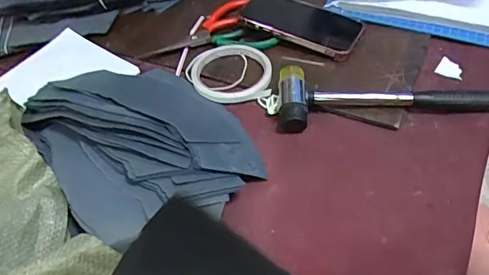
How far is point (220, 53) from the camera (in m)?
0.487
